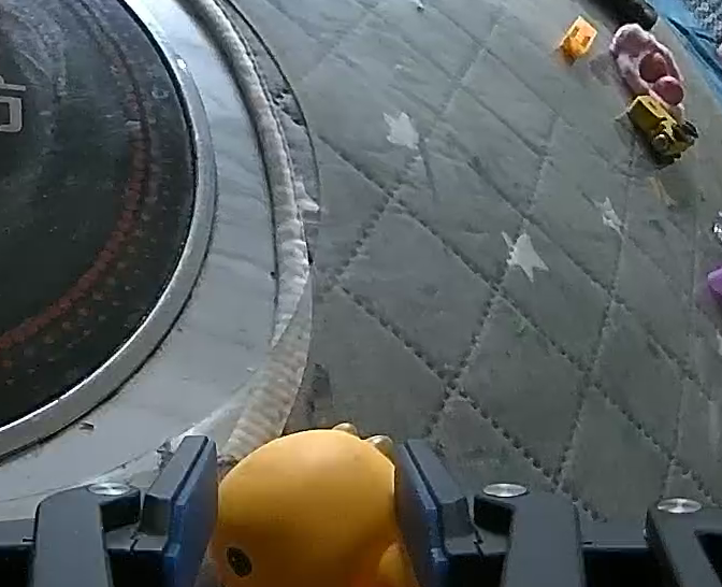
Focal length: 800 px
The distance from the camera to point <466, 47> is 40.1 centimeters.
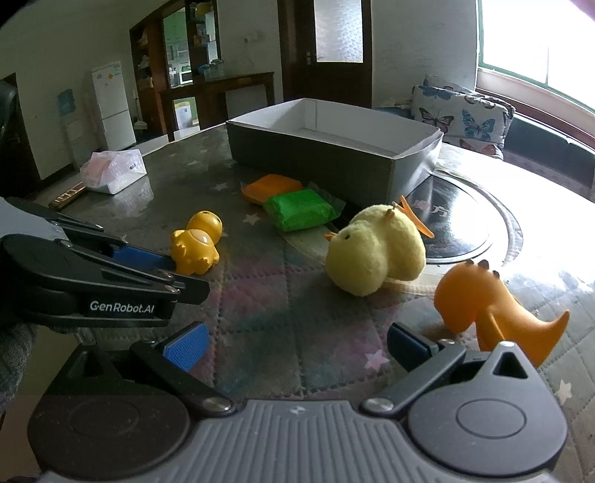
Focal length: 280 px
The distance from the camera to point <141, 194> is 37.6 centimeters.
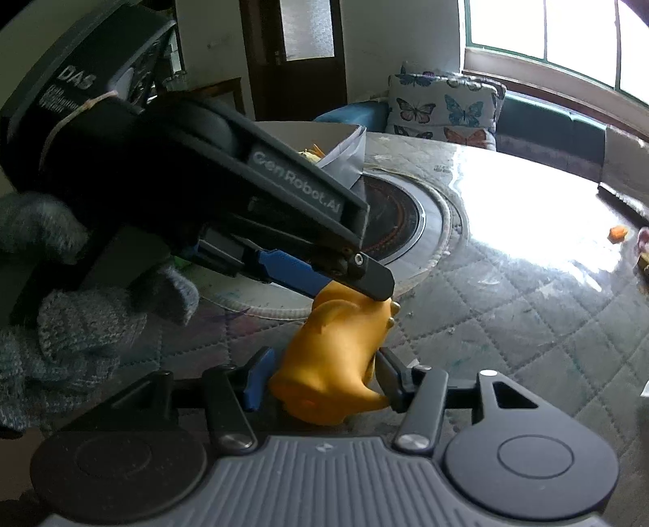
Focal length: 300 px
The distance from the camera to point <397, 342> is 19.3 centimeters.
